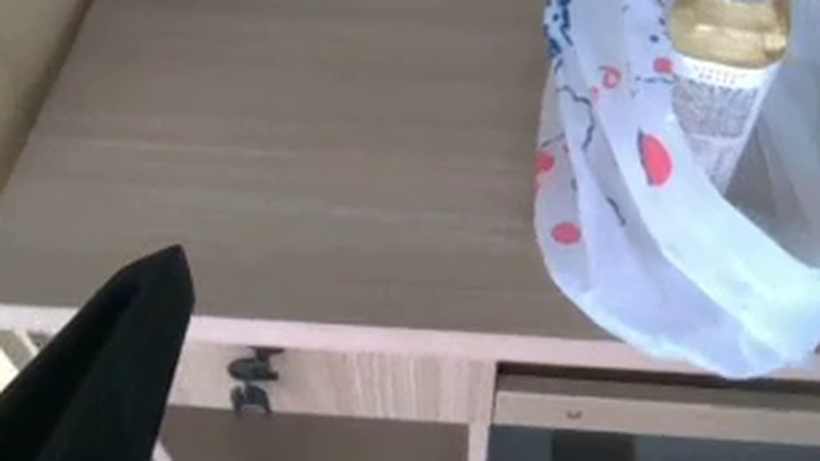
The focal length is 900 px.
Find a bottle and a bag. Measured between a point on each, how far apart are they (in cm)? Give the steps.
Bottle: pixel (730, 20), depth: about 42.1 cm
Bag: pixel (724, 280), depth: about 42.5 cm
Gap across the image: about 12.3 cm
Depth gap = 42.5 - 42.1 = 0.4 cm
Total distance = sqrt(gap across the image^2 + depth gap^2) = sqrt(12.3^2 + 0.4^2) = 12.3 cm
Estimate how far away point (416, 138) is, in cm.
56.2
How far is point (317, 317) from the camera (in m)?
0.483
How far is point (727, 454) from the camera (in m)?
1.171
